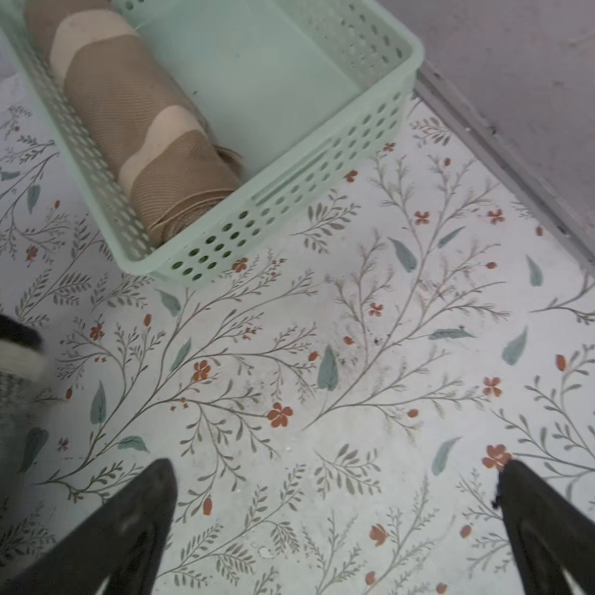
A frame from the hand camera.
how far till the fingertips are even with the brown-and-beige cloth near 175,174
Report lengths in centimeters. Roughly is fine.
19 centimeters ahead.

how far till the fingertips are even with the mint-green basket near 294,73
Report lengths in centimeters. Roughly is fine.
35 centimeters ahead.

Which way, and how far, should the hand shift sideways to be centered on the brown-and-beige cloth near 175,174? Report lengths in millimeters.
Estimate: 121 millimeters left.

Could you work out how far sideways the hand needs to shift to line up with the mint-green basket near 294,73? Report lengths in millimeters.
From here, 50 millimeters left.

